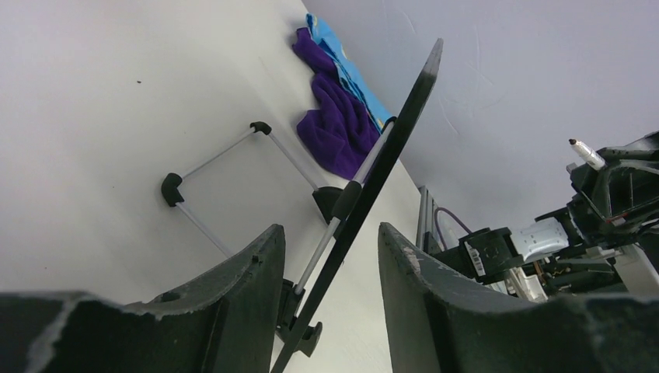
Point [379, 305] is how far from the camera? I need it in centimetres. Approximately 42.0 cm
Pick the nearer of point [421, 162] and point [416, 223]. Point [416, 223]
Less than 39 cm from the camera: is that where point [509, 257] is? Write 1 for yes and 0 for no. 0
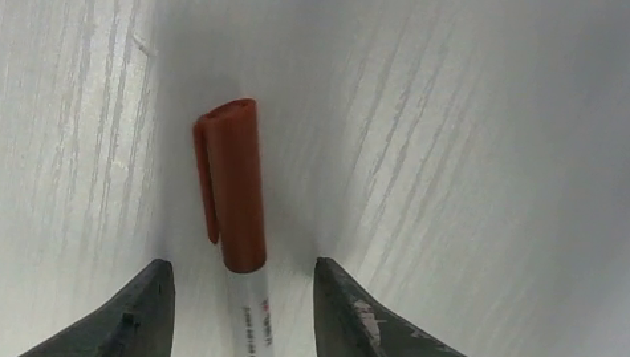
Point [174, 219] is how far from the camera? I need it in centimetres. Approximately 14.1 cm
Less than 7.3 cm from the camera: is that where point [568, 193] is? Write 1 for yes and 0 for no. 0
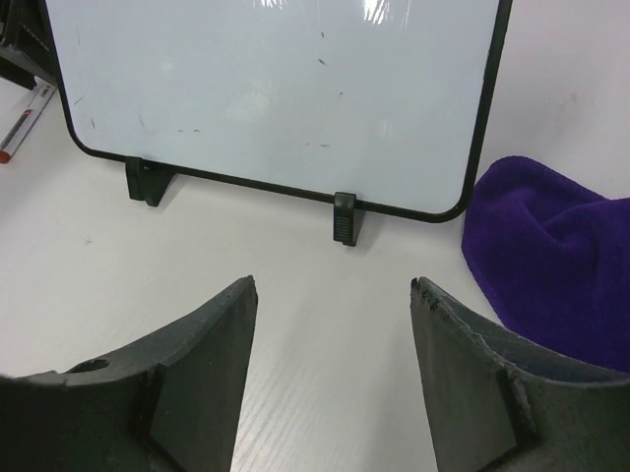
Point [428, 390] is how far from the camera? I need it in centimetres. Approximately 12.0 cm
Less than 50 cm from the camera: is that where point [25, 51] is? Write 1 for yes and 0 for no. 1
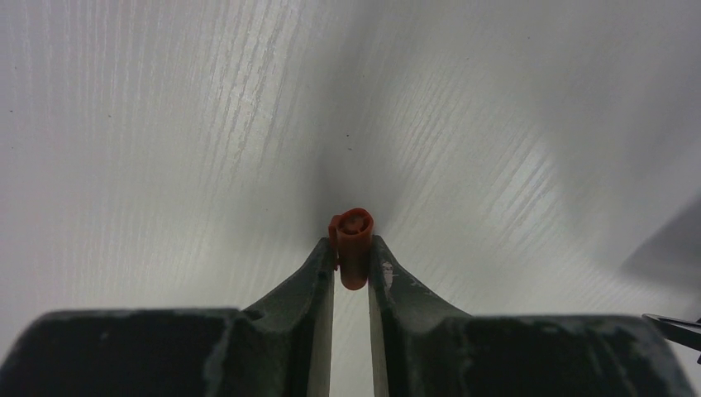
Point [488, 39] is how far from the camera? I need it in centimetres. Approximately 11.0 cm
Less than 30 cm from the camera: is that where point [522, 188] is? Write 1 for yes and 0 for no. 1
